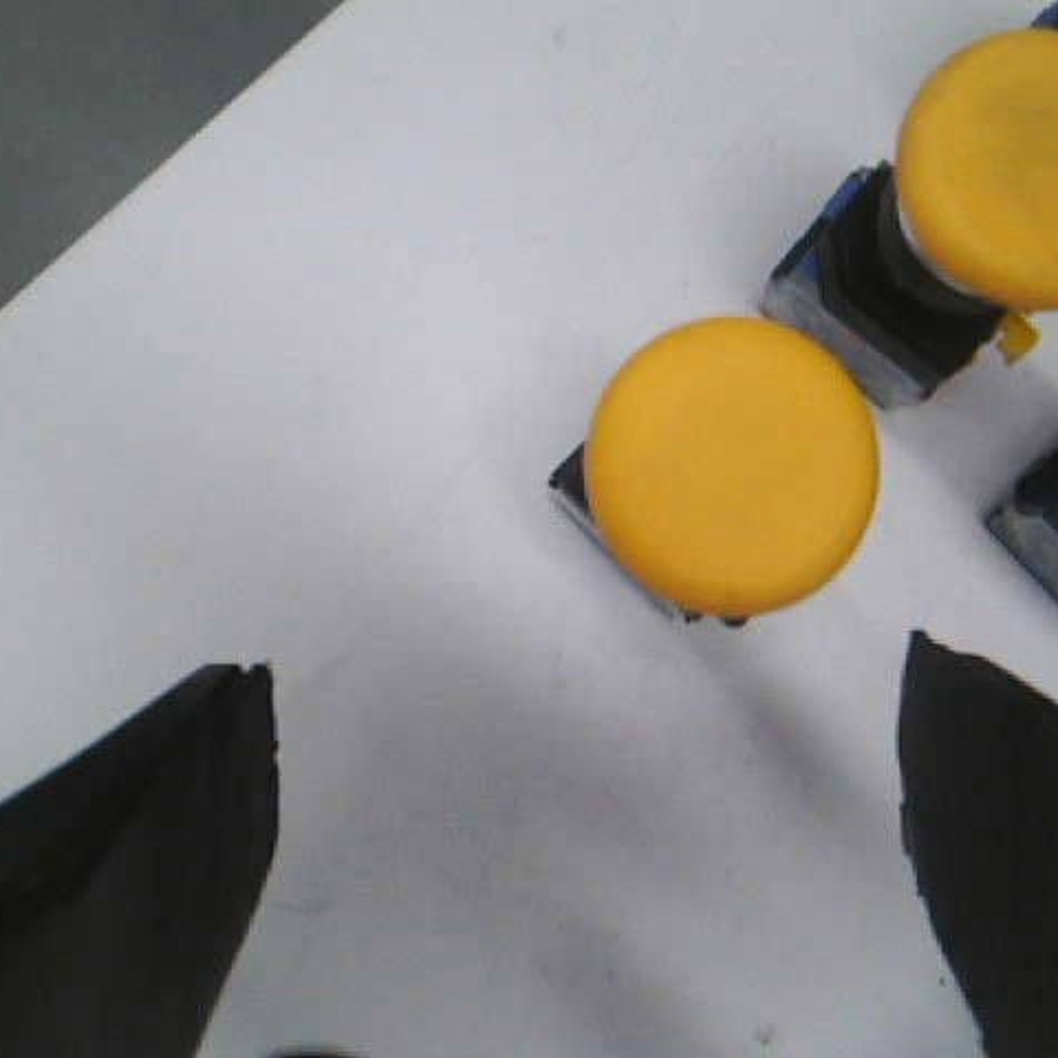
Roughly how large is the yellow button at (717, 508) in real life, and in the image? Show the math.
Physical size: about 3.8 cm
Edge pixels: (685, 608), (778, 328)
Size in the image = sqrt((778 - 685)^2 + (608 - 328)^2) = 295 px
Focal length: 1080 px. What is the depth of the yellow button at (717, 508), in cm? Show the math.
Depth = focal length * physical size / size in the image = 1080 * 3.8 / 295 = 13.9 cm
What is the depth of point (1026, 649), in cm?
21.4
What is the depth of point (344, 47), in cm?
22.1
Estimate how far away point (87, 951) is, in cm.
7.7
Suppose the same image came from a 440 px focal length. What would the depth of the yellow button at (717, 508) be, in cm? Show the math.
Depth = focal length * physical size / size in the image = 440 * 3.8 / 295 = 5.7 cm
